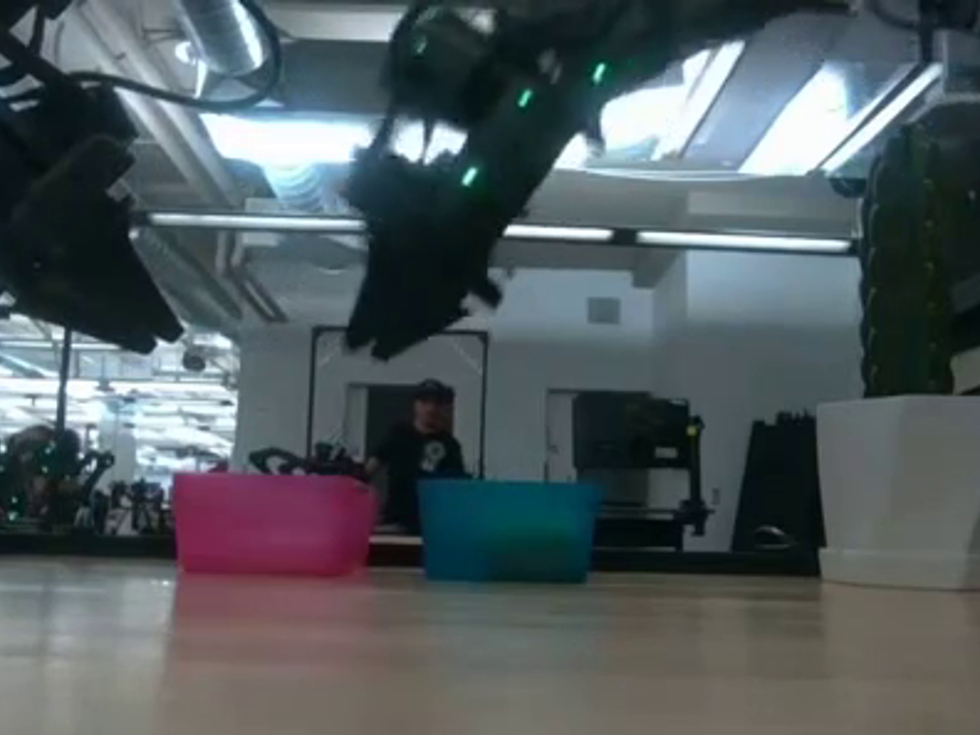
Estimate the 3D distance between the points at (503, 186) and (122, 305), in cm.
23.9
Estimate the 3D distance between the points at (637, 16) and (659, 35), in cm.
1.8
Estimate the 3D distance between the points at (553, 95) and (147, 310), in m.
0.277
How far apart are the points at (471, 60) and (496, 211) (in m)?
0.100
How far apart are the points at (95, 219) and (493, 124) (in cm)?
24.8
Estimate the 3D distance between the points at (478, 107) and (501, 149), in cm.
5.3
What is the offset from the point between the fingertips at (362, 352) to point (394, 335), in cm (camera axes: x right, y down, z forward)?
2.1, -1.5, 1.8
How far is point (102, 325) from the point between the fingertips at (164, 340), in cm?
3.7
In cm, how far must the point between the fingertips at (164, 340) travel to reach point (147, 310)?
3.8
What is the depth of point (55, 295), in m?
0.458
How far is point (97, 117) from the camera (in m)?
0.426
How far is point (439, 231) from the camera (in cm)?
46.9
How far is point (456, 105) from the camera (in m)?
0.531
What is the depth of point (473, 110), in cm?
53.9
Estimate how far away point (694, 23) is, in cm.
49.2
